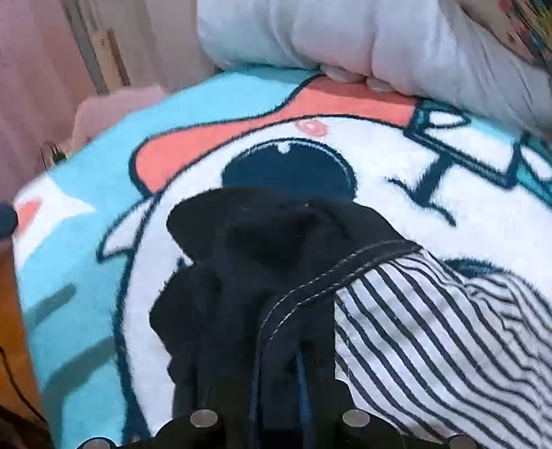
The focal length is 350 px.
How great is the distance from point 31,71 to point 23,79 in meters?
0.054

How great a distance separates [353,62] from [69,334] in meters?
0.315

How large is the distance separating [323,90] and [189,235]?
0.754 ft

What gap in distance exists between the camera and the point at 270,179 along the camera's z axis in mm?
231

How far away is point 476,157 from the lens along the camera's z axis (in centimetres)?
21.9

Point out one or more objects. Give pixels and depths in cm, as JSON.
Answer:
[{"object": "pants", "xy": [450, 340], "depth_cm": 9.9}]

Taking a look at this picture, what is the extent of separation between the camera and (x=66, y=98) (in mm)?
1446

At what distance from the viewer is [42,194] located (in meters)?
0.288

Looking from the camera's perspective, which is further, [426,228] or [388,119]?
[388,119]

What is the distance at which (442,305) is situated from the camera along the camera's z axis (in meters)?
0.104

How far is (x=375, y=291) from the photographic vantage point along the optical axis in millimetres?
106

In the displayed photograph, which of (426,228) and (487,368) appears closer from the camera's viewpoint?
(487,368)

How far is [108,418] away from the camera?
0.123 meters

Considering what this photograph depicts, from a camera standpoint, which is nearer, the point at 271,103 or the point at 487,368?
the point at 487,368

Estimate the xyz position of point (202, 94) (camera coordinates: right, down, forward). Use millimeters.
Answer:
(-83, -151, 376)

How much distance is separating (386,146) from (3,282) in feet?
5.893

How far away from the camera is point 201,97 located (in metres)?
0.368

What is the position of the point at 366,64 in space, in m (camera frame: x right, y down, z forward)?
(0.084, -0.150, 0.293)
